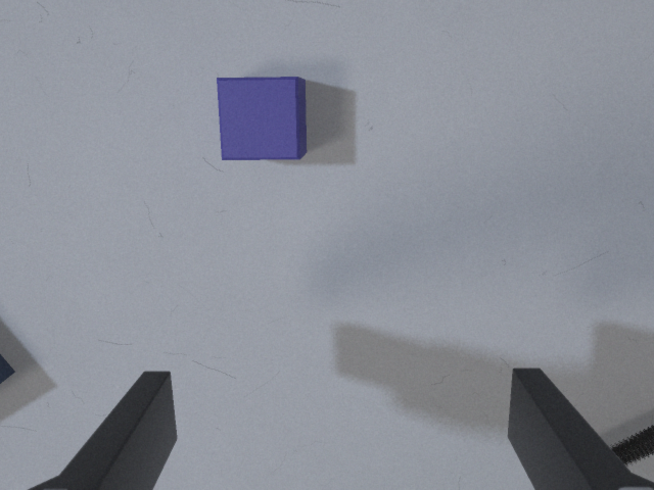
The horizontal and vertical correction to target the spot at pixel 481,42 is 0.048 metres right and 0.102 metres up.
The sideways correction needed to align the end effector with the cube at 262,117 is 0.025 metres left.
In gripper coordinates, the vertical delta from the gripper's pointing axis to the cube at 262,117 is 0.077 metres up.
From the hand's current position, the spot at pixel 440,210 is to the right.
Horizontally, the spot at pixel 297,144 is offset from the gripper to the left.
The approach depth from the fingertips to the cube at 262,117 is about 0.042 metres.
